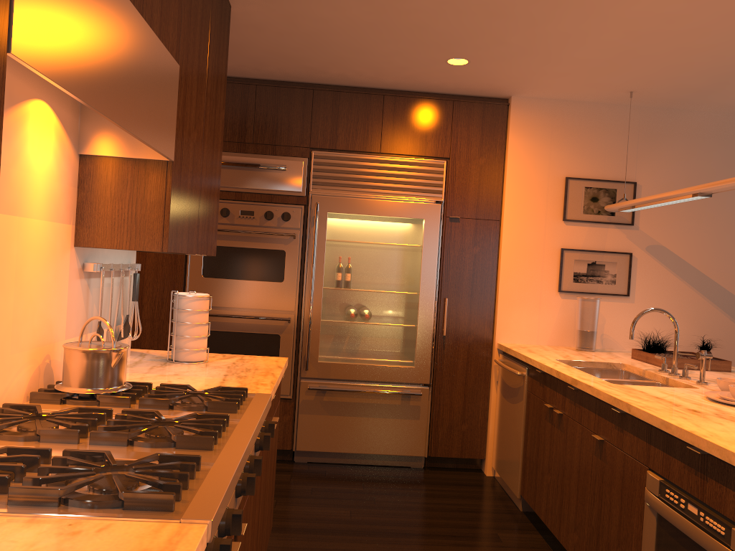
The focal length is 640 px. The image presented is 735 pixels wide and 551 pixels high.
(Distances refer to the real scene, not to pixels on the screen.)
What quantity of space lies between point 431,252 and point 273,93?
1.50 meters

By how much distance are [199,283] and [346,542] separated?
1.96m

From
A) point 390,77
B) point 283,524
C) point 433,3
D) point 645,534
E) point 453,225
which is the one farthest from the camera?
point 453,225

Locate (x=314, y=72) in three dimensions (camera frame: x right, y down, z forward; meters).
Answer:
(-0.34, -1.30, 4.06)

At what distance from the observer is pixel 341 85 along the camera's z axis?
14.2 ft

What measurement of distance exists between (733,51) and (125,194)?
3042mm

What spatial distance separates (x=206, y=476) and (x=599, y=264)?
3.64 meters

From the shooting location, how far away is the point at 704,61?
3425mm

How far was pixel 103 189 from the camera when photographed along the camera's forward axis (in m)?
2.11

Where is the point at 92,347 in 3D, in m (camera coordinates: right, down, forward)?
(-0.82, 0.22, 1.90)

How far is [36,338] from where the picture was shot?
1877 mm

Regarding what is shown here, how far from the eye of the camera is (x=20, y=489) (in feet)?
3.61

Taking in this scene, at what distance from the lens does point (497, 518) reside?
3594 mm

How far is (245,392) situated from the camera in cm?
203

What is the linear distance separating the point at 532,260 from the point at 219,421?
10.2 ft

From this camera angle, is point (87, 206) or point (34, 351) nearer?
point (34, 351)

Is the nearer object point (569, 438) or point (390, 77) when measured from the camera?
point (569, 438)

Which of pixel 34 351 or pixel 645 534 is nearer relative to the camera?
pixel 34 351

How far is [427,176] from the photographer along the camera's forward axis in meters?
4.33

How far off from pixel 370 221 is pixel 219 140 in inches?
62.7

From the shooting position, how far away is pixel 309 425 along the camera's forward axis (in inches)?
169

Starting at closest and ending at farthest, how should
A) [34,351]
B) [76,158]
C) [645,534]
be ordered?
[34,351] → [76,158] → [645,534]

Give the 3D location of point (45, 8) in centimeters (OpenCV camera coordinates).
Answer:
(-58, -48, 115)
